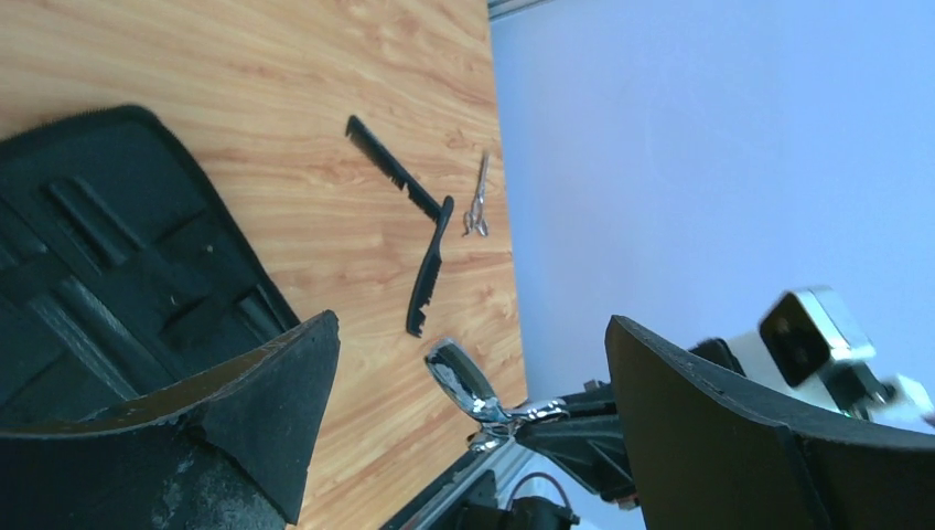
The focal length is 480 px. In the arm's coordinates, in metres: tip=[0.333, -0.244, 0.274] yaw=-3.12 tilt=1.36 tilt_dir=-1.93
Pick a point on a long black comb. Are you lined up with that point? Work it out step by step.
Long black comb: at (384, 161)
Where the gripper would land if it went straight down: (89, 348)
Error right in the picture ≈ 0.244 m
Error up in the picture ≈ 0.227 m
Picture right, in the arm's axes = (cos(yaw), sin(yaw)) = (cos(-3.12), sin(-3.12)) = (-1.000, -0.022)
Picture up, in the arm's axes = (-sin(yaw), cos(yaw)) = (0.022, -1.000)
Move = error right × picture right + error up × picture up = 0.244 × (-1.000, -0.022) + 0.227 × (0.022, -1.000) = (-0.239, -0.232) m
Goal = tip + move = (0.333, -0.244) + (-0.239, -0.232) = (0.094, -0.476) m
Distance to move = √((-0.239)² + (-0.232)²) = 0.333 m
Lined up (within 0.02 m)? 0.333 ≥ 0.02, so no
